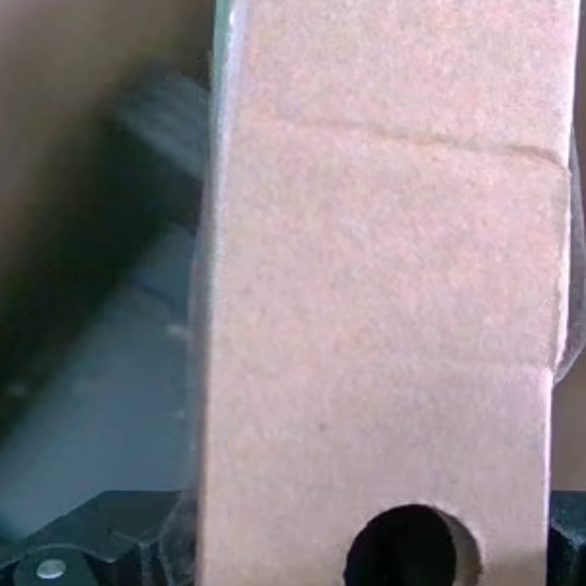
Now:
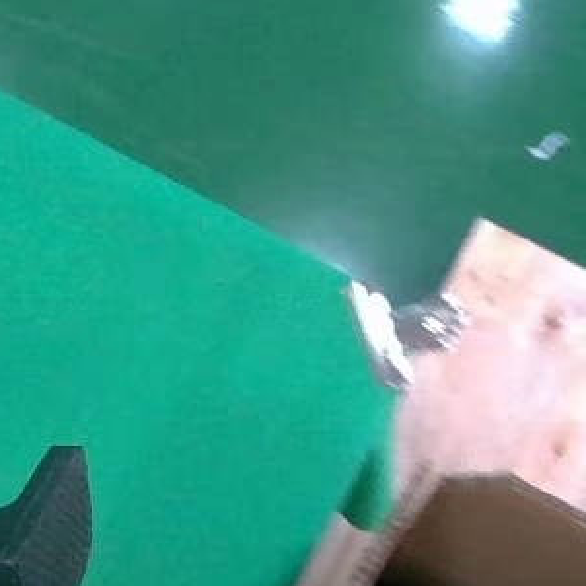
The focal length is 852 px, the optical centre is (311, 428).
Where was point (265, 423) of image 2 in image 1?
out of view
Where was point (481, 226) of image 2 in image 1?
out of view
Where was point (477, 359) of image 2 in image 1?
out of view
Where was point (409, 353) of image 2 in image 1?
out of view
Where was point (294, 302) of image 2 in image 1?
out of view
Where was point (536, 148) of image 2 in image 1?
out of view
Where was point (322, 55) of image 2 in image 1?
out of view
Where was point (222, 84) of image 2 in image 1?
out of view
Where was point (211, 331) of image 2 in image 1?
out of view
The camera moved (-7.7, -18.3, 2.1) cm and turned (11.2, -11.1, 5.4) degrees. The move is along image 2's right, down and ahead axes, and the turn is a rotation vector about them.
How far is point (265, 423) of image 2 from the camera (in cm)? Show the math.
In image 1: out of view, so can't triangulate
Depth ≈ 48.0 cm
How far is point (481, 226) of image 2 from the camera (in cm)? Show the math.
In image 1: out of view, so can't triangulate
Depth ≈ 50.3 cm
